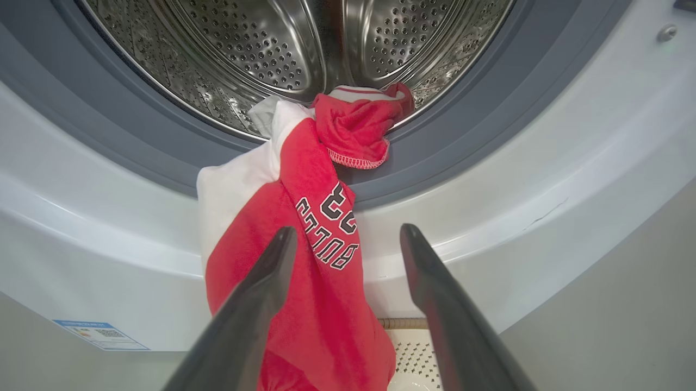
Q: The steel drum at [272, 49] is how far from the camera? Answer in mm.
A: Around 454 millimeters.
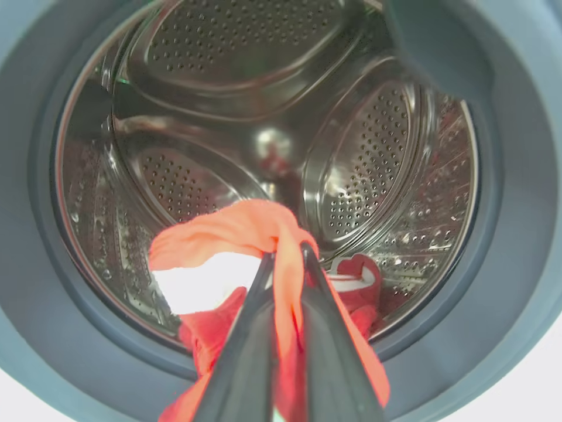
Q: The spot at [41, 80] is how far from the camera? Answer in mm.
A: Around 146 millimeters.
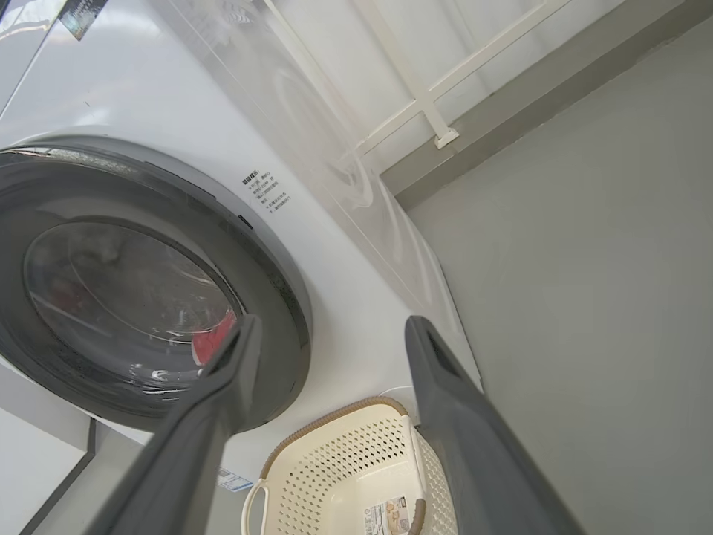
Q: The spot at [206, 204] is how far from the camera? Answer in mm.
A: Around 347 millimeters.
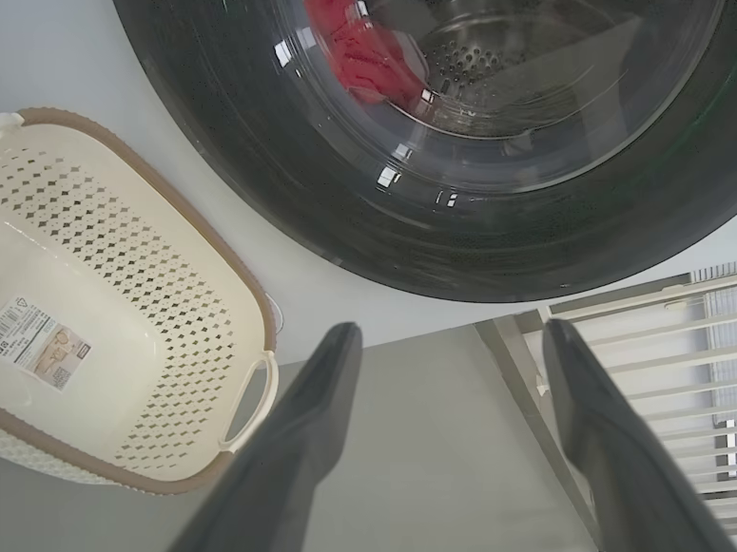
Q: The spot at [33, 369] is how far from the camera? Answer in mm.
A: Around 467 millimeters.
